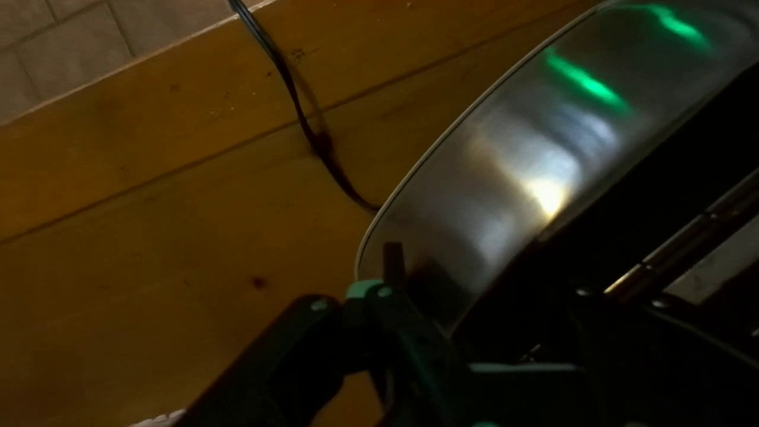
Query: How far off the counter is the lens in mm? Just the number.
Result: 316
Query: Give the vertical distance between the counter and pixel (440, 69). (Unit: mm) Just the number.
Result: 0
